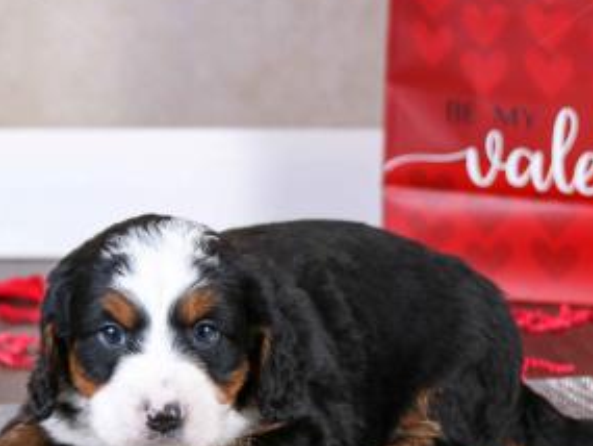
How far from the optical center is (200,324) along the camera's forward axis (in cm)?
213

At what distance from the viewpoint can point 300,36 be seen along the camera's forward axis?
3.81m

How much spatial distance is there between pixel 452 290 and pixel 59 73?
153 centimetres

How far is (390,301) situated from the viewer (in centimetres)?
241

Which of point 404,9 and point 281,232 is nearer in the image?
point 281,232

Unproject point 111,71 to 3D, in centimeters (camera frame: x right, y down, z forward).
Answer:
(-37, -30, 379)

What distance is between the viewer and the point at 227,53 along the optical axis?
3.81 metres

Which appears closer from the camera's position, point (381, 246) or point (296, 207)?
point (381, 246)

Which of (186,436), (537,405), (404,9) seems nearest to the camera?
(186,436)

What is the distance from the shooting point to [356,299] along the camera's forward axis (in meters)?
2.38

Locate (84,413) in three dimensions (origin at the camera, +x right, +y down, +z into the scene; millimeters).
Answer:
(-242, 217, 2181)

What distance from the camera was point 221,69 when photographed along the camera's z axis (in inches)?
150

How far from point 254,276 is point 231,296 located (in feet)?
0.19

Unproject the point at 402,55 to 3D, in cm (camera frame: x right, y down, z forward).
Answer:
(19, -30, 340)

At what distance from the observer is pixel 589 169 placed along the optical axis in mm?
3335

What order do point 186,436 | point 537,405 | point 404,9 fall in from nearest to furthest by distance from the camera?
1. point 186,436
2. point 537,405
3. point 404,9

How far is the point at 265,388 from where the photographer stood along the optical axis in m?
2.17

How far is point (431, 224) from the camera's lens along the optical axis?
3439 millimetres

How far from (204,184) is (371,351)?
1.48 metres

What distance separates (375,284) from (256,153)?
1.40m

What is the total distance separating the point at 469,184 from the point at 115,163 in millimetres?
750

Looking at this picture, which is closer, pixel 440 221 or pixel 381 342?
pixel 381 342

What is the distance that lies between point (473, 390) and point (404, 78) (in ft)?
3.74
